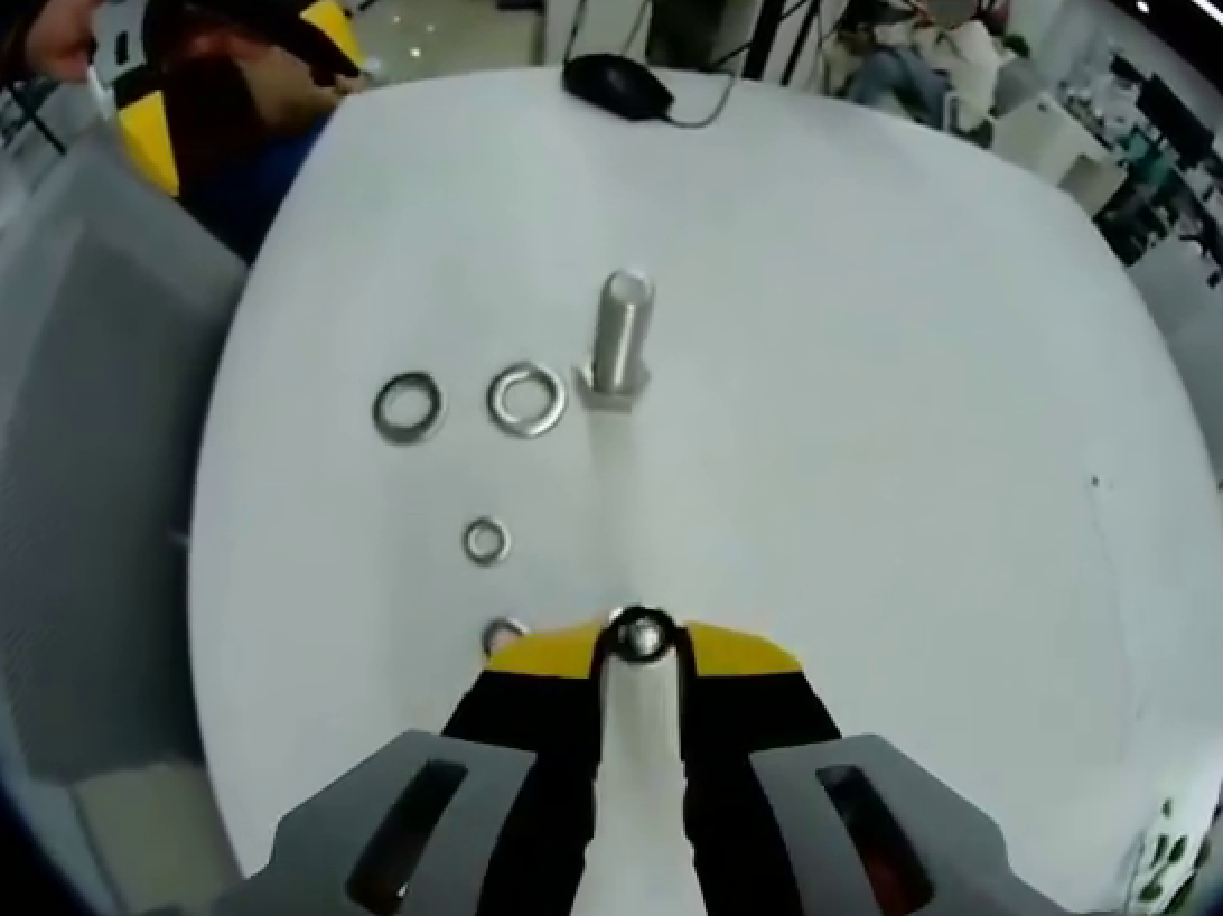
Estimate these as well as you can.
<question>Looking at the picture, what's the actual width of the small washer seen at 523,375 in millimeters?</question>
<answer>Close to 35mm.</answer>
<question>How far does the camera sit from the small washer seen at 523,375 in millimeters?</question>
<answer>Roughly 215mm.</answer>
